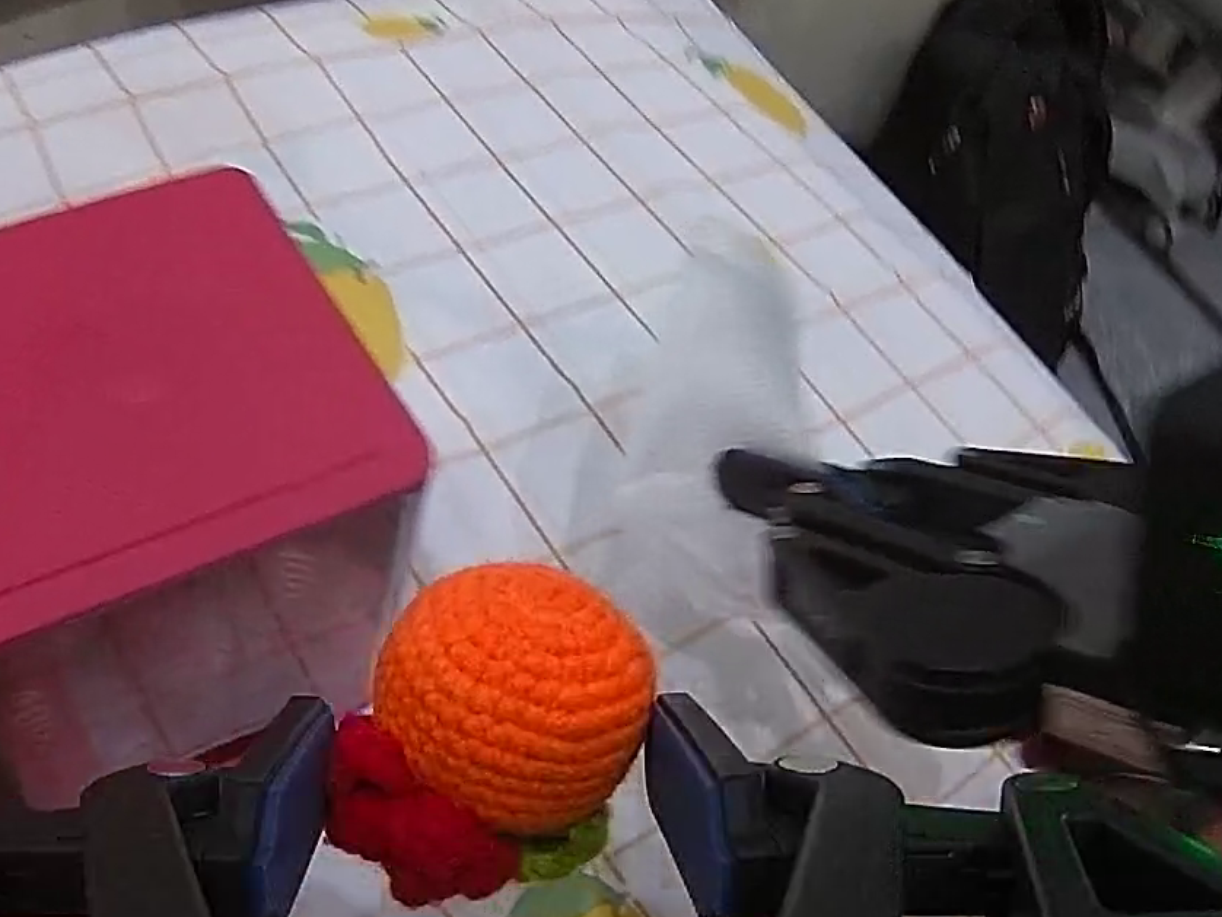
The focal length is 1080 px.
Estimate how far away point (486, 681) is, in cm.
13.0
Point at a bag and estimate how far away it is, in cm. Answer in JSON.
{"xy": [995, 145], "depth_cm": 83.5}
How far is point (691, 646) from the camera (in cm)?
35.5
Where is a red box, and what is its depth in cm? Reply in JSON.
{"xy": [145, 467], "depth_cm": 22.1}
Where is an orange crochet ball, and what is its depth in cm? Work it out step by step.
Position in the image: (516, 684)
Edges: (445, 795), (587, 583)
Apparent size = √((587 - 445)² + (795 - 583)²) = 255 px
True size ≈ 3.3 cm
Depth = focal length · true size / apparent size = 1080 · 3.3 / 255 = 14.0 cm
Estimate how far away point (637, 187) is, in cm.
50.3
